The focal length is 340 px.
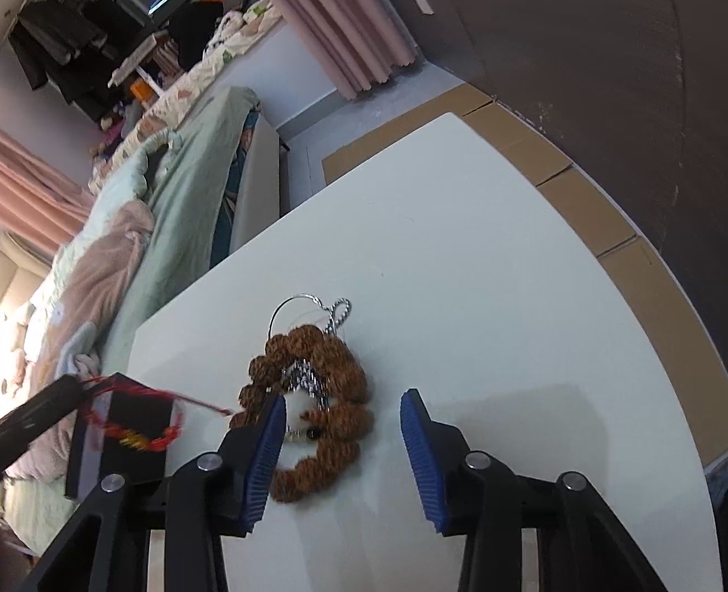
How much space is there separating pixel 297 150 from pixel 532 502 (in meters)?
1.687

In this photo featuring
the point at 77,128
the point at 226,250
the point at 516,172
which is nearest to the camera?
the point at 516,172

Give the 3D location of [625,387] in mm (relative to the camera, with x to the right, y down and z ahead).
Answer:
(104, 34, 100)

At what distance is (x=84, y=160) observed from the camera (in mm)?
1595

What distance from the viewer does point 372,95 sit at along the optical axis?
145.8cm

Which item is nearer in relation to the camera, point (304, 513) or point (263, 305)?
point (304, 513)

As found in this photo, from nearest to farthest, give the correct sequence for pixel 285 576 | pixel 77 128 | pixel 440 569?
pixel 440 569 < pixel 285 576 < pixel 77 128

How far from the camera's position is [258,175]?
103.7 centimetres

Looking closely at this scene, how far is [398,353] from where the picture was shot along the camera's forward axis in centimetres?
16.9

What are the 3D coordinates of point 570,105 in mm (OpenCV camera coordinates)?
(457, -419, 552)

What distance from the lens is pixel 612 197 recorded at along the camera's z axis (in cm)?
58.6

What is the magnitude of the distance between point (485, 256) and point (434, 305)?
0.038 m

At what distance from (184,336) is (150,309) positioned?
0.651 feet

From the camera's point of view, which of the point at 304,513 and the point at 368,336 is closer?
the point at 304,513

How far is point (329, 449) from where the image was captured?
0.473ft

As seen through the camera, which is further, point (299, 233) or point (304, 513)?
point (299, 233)

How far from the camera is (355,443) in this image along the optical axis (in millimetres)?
145

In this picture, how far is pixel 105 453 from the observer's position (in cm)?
17.2

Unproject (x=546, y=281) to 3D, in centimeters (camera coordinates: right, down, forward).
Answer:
(8.6, -0.8, 14.2)

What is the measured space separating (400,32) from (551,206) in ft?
5.262

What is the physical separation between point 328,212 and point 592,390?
0.222 m

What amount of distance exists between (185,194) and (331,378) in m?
0.670

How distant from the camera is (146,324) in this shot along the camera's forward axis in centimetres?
36.3
